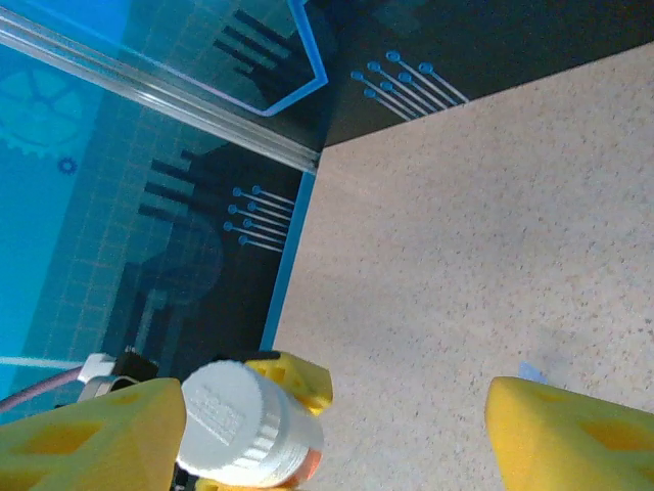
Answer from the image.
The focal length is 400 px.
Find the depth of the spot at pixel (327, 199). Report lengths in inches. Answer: 30.3 inches
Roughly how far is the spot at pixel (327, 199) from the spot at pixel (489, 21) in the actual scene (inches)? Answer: 17.0 inches
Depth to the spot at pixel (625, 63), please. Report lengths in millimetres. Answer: 378 millimetres
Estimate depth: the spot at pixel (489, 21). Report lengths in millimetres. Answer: 392 millimetres
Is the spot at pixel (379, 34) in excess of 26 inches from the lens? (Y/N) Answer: N
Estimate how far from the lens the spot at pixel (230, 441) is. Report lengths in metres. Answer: 0.147 metres
